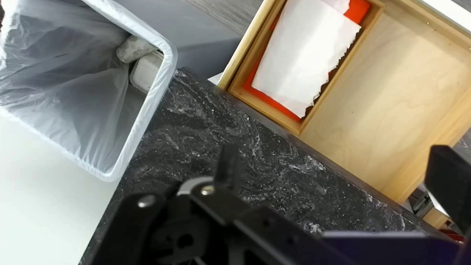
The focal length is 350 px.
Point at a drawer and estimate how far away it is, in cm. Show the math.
Position in the image: (422, 76)
Endpoints: (261, 7), (462, 135)
Apparent size = √((462 - 261)² + (135 - 7)²) = 238 px
Real size ≈ 38.2 cm
Distance from the camera = focal length × real size / apparent size = 350 × 38.2 / 238 = 56.2 cm
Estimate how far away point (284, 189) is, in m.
0.556
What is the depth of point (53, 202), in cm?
98.0
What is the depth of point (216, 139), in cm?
55.8
